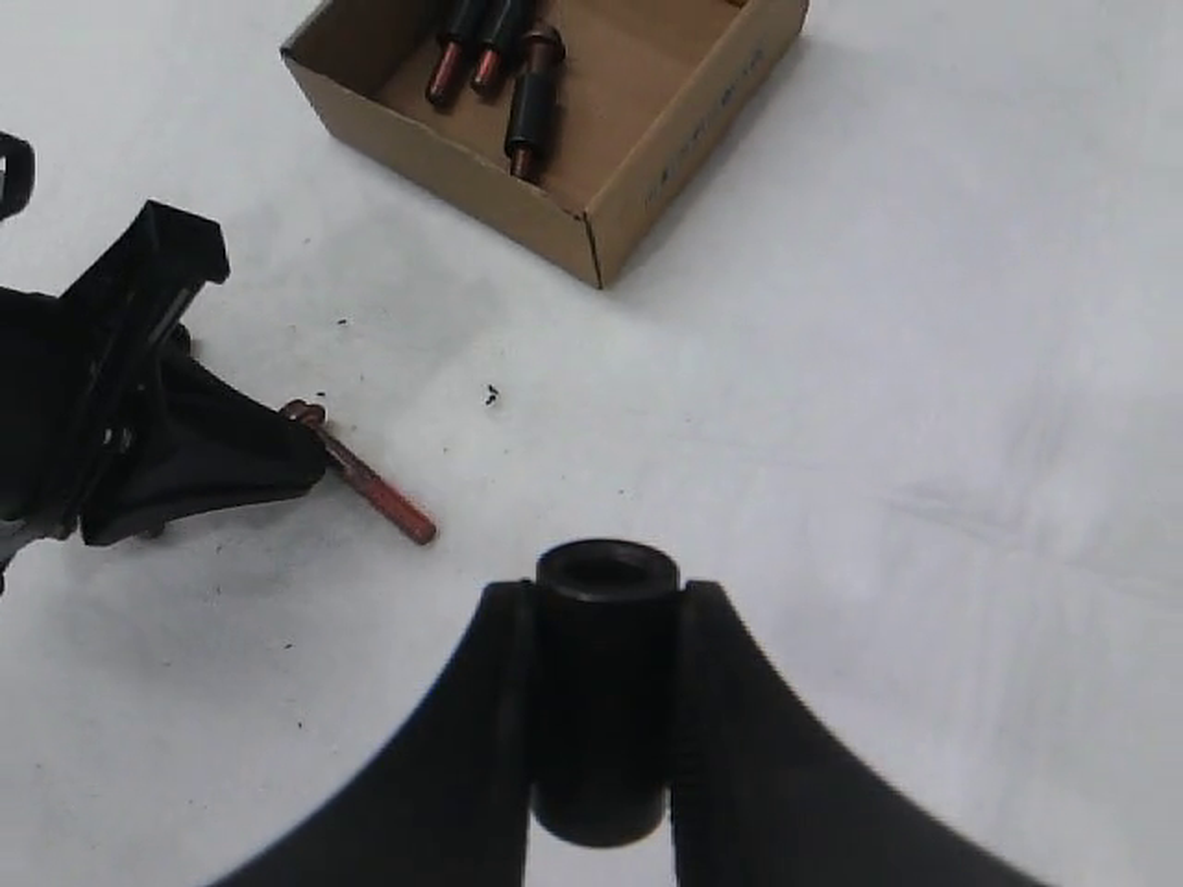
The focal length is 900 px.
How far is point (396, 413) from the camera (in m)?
0.35
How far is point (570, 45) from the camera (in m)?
0.41
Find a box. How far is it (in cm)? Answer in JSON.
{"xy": [684, 150], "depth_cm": 35.6}
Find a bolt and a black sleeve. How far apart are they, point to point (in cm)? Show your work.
Bolt: at (379, 501), depth ≈ 33.4 cm
Black sleeve: at (601, 723), depth ≈ 10.3 cm
Gap in the image plane ≈ 8.2 cm
Depth gap = 33.4 - 10.3 = 23.1 cm
Straight-line distance = √(gap in the image plane² + depth gap²) = √(8.2² + 23.1²) = 24.5 cm
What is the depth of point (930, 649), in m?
0.30
